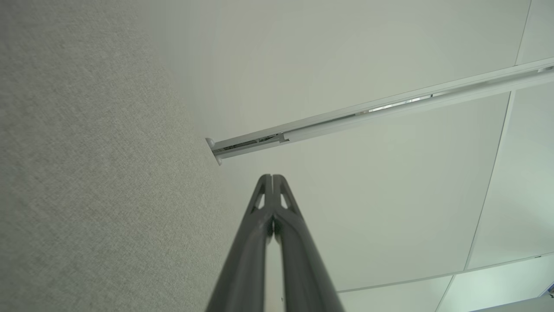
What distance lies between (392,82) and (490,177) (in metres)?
0.621

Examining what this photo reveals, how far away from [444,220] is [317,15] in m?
1.027

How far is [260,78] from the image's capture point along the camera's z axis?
0.652 m

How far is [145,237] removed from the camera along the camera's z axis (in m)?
0.201

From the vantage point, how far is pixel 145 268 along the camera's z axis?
0.192 m

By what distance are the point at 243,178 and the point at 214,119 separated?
0.256m

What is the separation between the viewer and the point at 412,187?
2.823 feet

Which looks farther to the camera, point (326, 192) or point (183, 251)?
point (326, 192)

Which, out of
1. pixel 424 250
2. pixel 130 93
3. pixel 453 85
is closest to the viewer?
pixel 130 93

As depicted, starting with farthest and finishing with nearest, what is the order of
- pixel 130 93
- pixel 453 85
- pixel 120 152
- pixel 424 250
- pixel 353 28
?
pixel 424 250 → pixel 453 85 → pixel 353 28 → pixel 130 93 → pixel 120 152

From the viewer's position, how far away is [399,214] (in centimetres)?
93.9

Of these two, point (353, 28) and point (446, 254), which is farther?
point (446, 254)

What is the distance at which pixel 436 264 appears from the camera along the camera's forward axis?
45.15 inches

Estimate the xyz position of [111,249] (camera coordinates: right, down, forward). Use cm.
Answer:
(-13.5, 6.6, 16.5)

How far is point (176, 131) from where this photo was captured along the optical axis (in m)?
0.309

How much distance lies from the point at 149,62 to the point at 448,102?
0.837 meters

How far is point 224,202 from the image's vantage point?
413 mm

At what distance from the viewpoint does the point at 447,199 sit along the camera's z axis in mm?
897

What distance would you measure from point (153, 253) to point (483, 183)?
119.3cm

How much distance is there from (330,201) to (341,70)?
1.707ft

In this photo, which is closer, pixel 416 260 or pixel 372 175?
pixel 372 175

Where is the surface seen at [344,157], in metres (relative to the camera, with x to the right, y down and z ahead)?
(0.253, -0.038, 0.796)

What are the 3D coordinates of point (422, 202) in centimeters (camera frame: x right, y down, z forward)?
(62.6, 15.3, 90.1)
